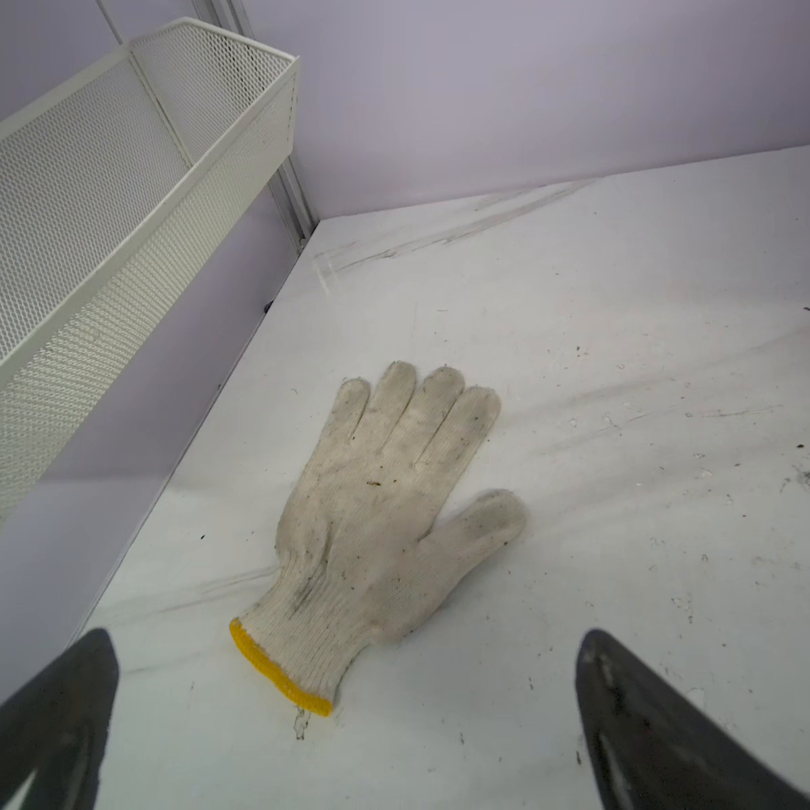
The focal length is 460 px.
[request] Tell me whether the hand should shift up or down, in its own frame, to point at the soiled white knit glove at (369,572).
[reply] For pointing at the soiled white knit glove at (369,572), the required vertical shift in the gripper's frame is down.
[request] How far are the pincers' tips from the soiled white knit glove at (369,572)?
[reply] The soiled white knit glove at (369,572) sits 173 mm from the gripper's fingertips.
